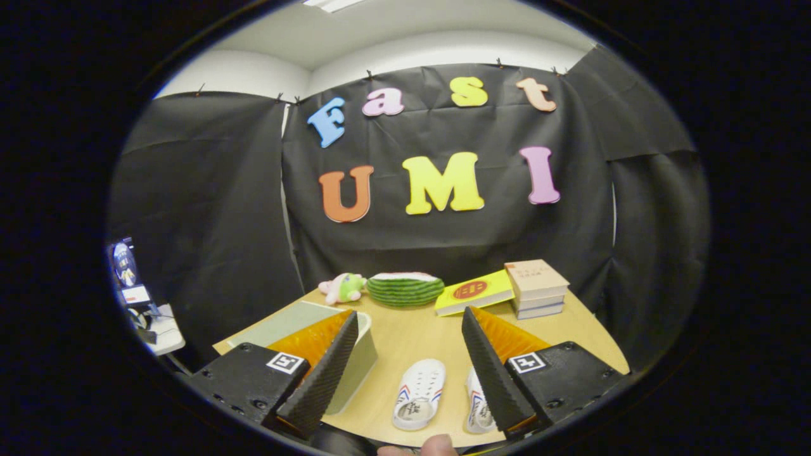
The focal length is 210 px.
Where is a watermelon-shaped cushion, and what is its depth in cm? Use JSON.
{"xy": [405, 289], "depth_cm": 71.5}
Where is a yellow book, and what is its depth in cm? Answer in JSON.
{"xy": [474, 292], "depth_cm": 66.3}
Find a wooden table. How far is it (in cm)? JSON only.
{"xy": [418, 335], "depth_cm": 55.9}
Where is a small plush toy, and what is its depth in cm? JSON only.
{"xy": [343, 288], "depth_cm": 79.4}
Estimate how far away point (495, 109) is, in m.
0.813
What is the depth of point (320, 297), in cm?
85.3
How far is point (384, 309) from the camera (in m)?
0.737
